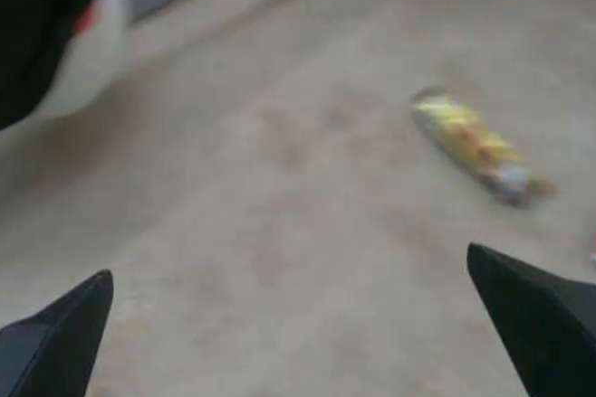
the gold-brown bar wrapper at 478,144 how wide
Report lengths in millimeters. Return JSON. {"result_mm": 67}
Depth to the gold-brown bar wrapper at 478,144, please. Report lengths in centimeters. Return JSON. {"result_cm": 65}
